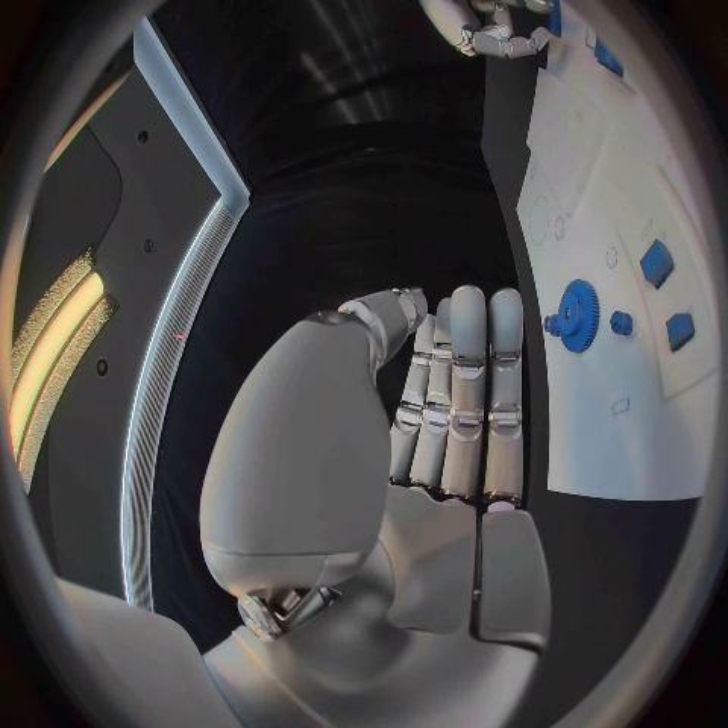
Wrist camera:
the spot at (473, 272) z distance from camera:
62.2 cm.
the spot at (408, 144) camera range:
82.9 cm.
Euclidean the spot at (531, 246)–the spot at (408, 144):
95.3 cm.
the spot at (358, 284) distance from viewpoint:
76.9 cm.
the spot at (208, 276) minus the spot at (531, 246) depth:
98.6 cm.
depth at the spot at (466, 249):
64.8 cm.
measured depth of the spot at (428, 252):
69.8 cm.
